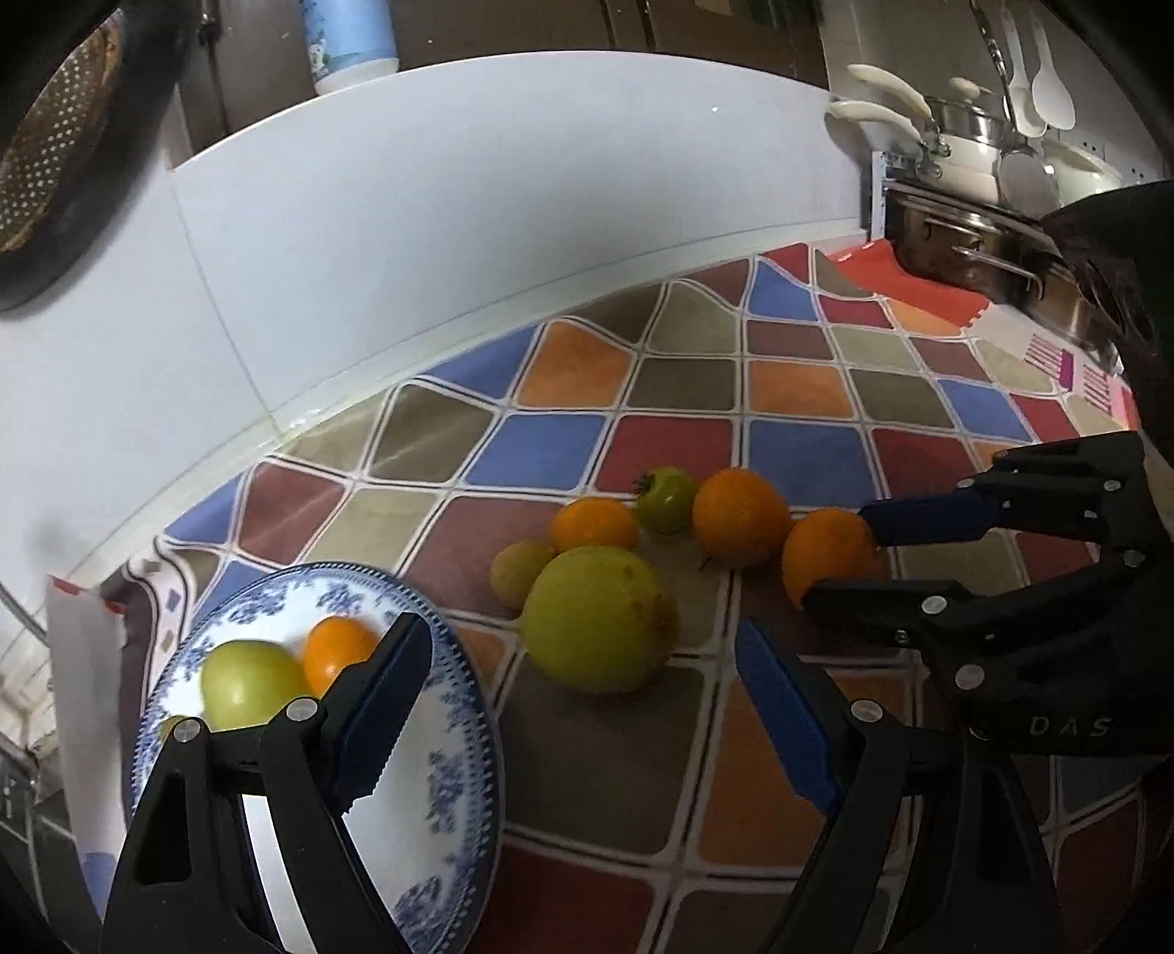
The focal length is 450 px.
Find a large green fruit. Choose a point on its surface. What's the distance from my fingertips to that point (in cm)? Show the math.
Where the fingertips would meet: at (580, 616), depth ≈ 13.1 cm
Large green fruit: at (601, 621), depth ≈ 12.4 cm
Forward = object depth - fingertip depth = 12.4 - 13.1 = -0.7 cm
Right of the fingertips ≈ 0.6 cm
Down from the fingertips ≈ 0.0 cm
Distance = sqrt(forward^2 + right^2 + down^2) = sqrt((-0.7)^2 + 0.6^2 + 0.0^2) = 0.9 cm
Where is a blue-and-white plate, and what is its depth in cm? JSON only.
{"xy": [425, 836], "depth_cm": 11.0}
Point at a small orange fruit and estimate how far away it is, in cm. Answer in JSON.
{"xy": [829, 544], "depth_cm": 13.5}
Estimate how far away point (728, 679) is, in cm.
14.5
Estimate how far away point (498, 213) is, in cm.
26.1
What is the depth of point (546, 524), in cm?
21.6
